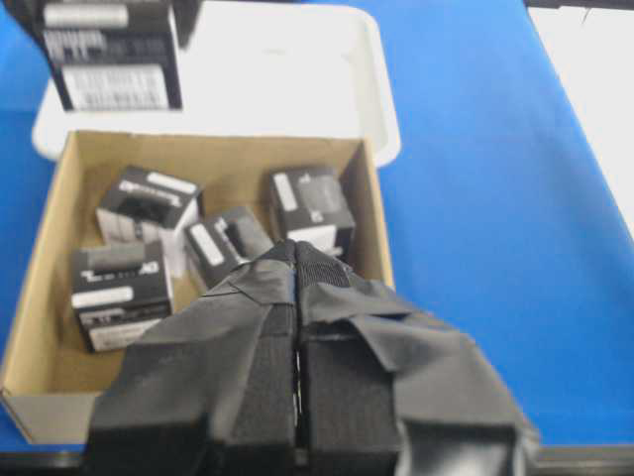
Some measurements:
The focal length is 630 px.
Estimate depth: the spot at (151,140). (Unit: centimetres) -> I'd estimate 41.4 cm.
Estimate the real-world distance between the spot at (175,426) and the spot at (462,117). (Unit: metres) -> I'd say 0.520 m.
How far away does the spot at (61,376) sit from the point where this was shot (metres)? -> Its depth is about 0.365 m.
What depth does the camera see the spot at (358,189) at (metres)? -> I'd estimate 0.428 m.
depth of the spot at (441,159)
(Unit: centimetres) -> 51.4 cm, roughly.
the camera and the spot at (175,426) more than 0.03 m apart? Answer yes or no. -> yes
